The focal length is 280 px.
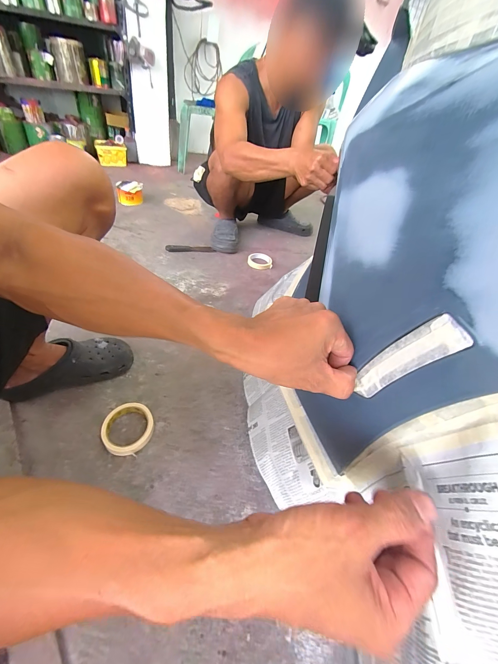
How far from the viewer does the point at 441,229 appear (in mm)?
187

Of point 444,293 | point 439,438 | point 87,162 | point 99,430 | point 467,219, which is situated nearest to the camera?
point 467,219

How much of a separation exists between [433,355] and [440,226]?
93 mm

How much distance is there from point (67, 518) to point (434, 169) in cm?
35.4

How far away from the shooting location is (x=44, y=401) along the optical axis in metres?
0.60

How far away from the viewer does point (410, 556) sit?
0.21 m

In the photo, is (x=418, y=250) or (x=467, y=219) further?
(x=418, y=250)

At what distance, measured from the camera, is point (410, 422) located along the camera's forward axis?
0.25 meters

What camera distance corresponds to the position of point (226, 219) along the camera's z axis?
3.800 ft

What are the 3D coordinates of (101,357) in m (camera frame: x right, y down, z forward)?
(-0.338, 0.049, 0.635)

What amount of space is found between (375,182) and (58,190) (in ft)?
1.31

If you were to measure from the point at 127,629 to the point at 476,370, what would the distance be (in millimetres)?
536

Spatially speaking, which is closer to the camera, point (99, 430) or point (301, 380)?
point (301, 380)

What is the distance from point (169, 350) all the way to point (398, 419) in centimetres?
58.8

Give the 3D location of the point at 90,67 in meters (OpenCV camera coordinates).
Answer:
(-1.097, -1.851, 1.677)

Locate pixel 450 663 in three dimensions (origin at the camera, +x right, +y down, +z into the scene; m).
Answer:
(0.131, 0.212, 0.211)

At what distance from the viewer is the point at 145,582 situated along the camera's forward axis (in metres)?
0.19

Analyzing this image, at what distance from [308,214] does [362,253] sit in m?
1.52

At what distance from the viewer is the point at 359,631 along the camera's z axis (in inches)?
7.04

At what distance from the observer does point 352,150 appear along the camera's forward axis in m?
0.27

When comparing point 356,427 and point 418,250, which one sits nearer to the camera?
point 418,250

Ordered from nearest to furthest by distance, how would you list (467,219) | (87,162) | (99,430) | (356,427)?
(467,219) < (356,427) < (87,162) < (99,430)

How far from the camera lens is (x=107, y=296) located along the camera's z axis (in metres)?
0.24
